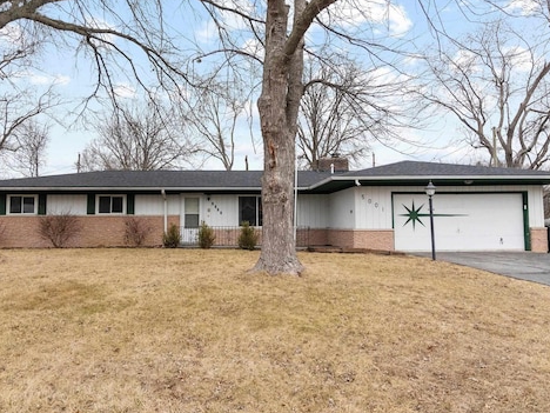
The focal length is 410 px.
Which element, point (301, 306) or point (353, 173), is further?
point (353, 173)

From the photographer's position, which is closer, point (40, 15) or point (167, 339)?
point (167, 339)

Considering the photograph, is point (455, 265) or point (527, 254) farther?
point (527, 254)

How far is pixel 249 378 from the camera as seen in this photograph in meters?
3.41

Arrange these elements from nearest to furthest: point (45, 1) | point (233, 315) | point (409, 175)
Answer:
point (233, 315) < point (45, 1) < point (409, 175)

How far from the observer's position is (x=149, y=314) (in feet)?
15.8

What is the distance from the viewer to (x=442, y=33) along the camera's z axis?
549 centimetres

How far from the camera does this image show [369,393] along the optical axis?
10.6 feet

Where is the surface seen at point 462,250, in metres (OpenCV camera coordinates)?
(6.08, 1.41, 14.12)

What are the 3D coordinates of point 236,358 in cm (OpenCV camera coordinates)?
(-35, 138, 377)

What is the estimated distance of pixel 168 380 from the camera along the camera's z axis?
3322 mm

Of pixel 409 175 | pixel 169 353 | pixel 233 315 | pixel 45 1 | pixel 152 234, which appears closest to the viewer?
pixel 169 353

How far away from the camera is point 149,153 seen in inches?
1183

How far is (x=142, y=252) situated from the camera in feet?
38.4

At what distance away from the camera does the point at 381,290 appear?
613 centimetres

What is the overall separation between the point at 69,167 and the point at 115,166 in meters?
4.50

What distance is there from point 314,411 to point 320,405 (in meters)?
0.09

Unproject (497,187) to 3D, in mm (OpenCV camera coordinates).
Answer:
(7213, -623, 14145)

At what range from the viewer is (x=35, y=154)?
3056 cm

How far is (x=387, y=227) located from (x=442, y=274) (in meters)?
5.76

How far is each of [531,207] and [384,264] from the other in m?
8.00

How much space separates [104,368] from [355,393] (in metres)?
2.08

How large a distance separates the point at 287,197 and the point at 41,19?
713cm
